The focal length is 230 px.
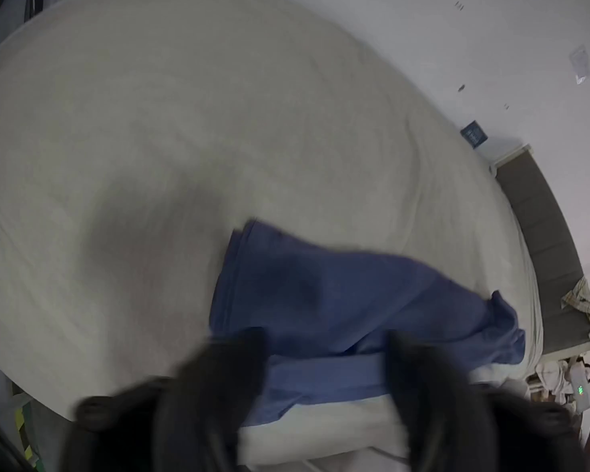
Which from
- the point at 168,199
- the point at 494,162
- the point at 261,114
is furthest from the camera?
the point at 494,162

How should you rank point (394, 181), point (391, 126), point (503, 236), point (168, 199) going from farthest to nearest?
point (503, 236) → point (391, 126) → point (394, 181) → point (168, 199)

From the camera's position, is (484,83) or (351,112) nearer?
(351,112)

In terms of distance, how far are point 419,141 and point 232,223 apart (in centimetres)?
49.8

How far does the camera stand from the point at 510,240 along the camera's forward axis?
63.5cm

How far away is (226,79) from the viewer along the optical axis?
9.61 inches

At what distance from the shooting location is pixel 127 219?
14.8 cm

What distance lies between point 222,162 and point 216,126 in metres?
0.047

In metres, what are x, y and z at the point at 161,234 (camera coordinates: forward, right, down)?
(0.158, -0.103, 0.000)

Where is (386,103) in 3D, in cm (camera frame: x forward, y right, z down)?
(45.6, 21.1, -32.1)

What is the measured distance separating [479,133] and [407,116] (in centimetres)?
91.7

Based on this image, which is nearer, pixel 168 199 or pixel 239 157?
pixel 168 199

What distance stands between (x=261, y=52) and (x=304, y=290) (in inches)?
14.80

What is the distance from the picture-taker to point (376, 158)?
32.7 cm

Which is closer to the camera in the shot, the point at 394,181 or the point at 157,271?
the point at 157,271

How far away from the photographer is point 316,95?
315 mm

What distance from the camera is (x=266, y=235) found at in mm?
193

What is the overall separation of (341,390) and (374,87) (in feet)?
1.970

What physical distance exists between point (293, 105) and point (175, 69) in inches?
6.65

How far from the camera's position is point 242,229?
190 mm

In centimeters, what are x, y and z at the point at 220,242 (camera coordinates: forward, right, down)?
(17.8, -6.0, 0.6)

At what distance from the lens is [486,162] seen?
998 mm

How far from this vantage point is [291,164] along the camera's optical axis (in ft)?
0.792
